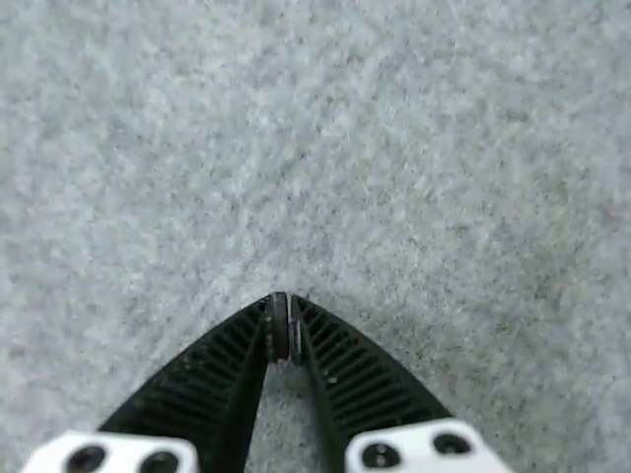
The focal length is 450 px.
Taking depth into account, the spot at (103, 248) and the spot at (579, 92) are 6 inches apart.
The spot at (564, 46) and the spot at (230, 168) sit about 4 inches from each other.
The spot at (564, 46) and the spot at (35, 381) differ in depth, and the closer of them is the spot at (35, 381).
